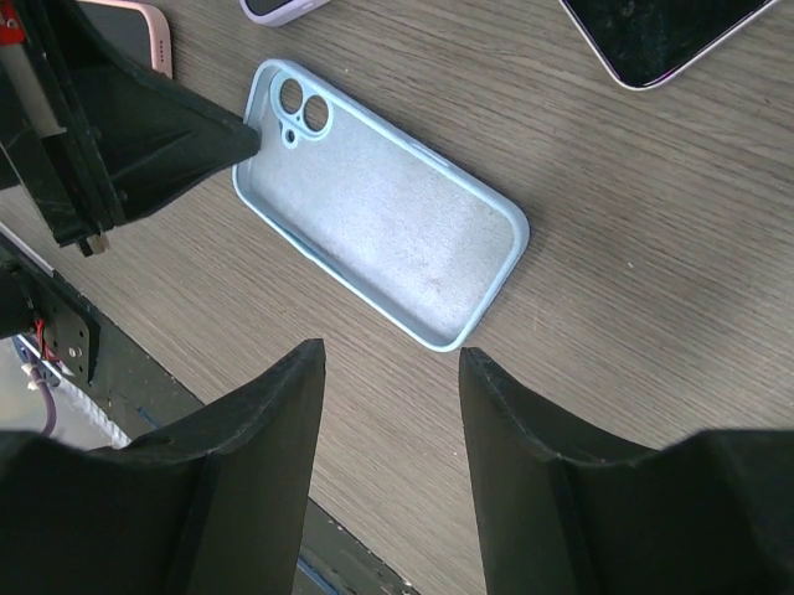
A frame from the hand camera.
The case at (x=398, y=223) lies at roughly 0.22 m from the camera.
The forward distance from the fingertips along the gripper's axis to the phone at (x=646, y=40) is 0.08 m.
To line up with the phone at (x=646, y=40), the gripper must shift right.
